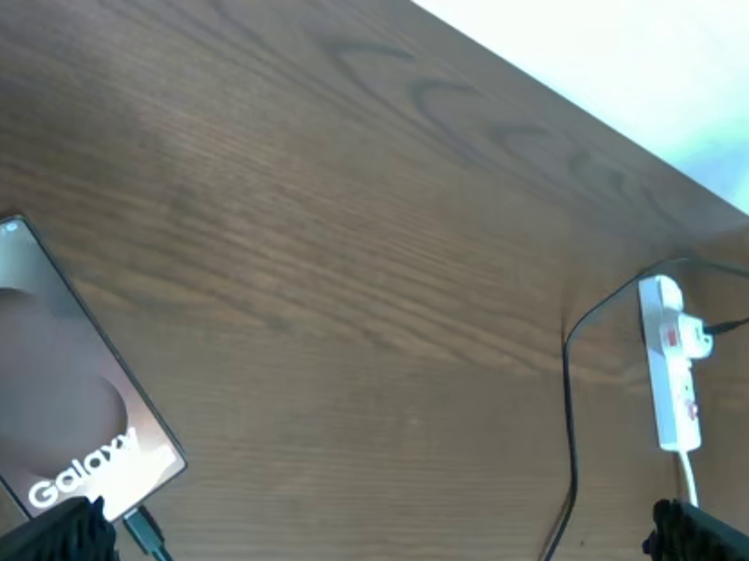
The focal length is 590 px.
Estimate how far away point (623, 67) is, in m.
0.667
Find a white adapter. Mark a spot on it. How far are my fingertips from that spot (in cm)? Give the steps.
Where the fingertips would meet: at (387, 533), depth ≈ 9.5 cm
White adapter: at (679, 341), depth ≈ 65.5 cm
Ahead = object depth - fingertip depth = 65.5 - 9.5 = 56.0 cm
Right of the fingertips ≈ 32.1 cm
Down from the fingertips ≈ -1.6 cm
Straight-line distance = √(ahead² + right² + down²) = √(56.0² + 32.1² + (-1.6)²) = 64.6 cm
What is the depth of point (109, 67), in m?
0.361
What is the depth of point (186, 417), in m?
0.346
